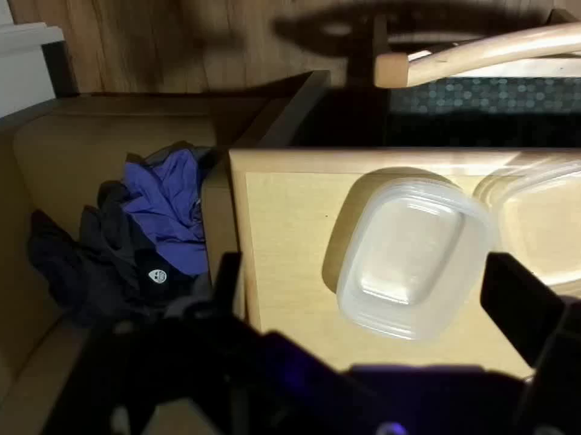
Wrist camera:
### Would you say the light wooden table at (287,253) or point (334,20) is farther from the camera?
point (334,20)

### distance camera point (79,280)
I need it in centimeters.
about 103.8 cm

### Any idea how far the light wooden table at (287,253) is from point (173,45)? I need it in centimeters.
about 91.7 cm

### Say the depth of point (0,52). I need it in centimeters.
about 110.2 cm

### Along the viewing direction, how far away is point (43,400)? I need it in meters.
about 1.014 m

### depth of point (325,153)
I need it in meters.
about 0.596 m

